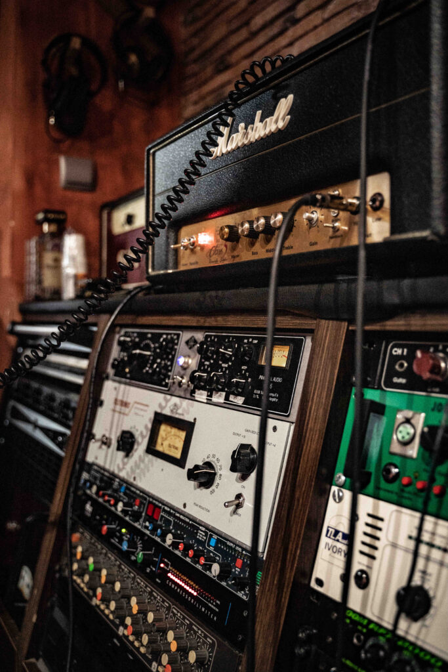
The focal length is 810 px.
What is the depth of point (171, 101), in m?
1.985
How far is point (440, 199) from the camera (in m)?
0.724
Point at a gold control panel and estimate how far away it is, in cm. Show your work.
Location: (270, 219)
Endpoints: (177, 251), (389, 207)
Size in the image = sqrt((389 - 177)^2 + (251 - 207)^2) = 217 px
Real size: about 24.1 cm
Depth = focal length * real size / size in the image = 810 * 24.1 / 217 = 90.0 cm
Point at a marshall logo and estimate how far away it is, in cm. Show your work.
Location: (254, 128)
Endpoints: (211, 157), (293, 99)
Size in the image = sqrt((293 - 211)^2 + (157 - 99)^2) = 100 px
Real size: about 11.5 cm
Depth = focal length * real size / size in the image = 810 * 11.5 / 100 = 93.2 cm
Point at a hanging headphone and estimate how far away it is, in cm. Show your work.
Location: (72, 80)
Endpoints: (66, 135), (76, 34)
Size in the image = sqrt((76 - 66)^2 + (135 - 34)^2) = 101 px
Real size: about 22.5 cm
Depth = focal length * real size / size in the image = 810 * 22.5 / 101 = 180.4 cm
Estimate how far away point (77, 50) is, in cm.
178.2
